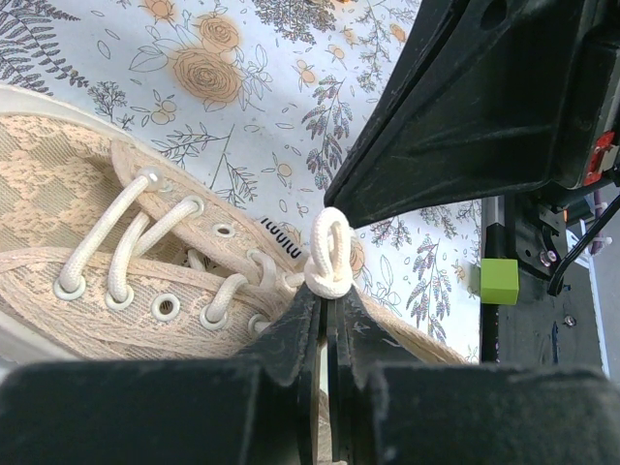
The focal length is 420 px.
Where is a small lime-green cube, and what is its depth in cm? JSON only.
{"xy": [498, 276], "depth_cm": 30.0}
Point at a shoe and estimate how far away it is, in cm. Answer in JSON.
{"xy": [58, 281], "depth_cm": 13.1}
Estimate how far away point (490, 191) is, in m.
0.151
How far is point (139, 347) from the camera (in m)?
0.132
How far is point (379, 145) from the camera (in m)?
0.136
